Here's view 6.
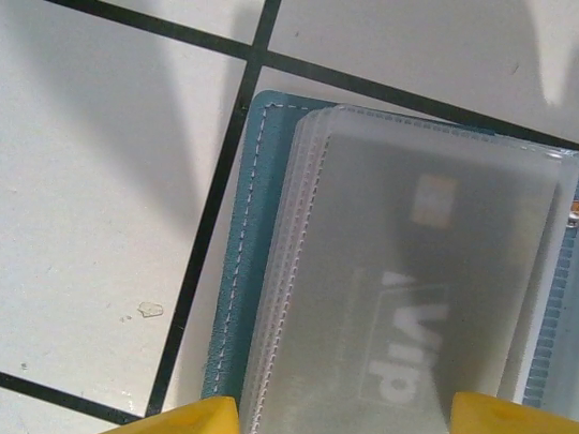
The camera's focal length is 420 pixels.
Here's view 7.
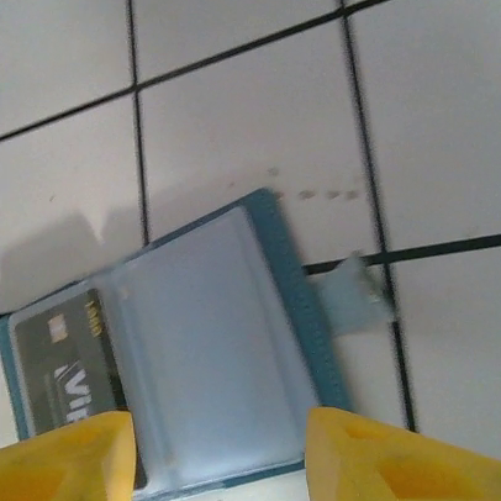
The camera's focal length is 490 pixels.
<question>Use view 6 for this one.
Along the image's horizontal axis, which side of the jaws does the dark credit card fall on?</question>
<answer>right</answer>
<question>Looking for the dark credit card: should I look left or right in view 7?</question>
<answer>left</answer>
